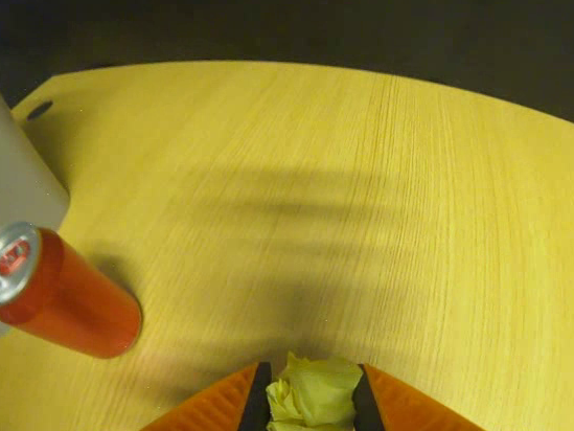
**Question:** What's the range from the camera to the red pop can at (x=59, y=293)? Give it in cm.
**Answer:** 11.8 centimeters

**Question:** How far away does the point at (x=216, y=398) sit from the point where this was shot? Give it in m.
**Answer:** 0.110 meters

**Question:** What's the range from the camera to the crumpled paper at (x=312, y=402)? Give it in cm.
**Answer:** 11.5 centimeters

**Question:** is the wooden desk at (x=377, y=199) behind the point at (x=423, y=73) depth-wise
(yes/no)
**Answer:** no

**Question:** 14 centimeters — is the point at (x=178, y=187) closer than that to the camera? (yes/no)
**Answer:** no

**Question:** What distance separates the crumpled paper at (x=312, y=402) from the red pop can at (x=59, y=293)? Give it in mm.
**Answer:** 120 millimeters

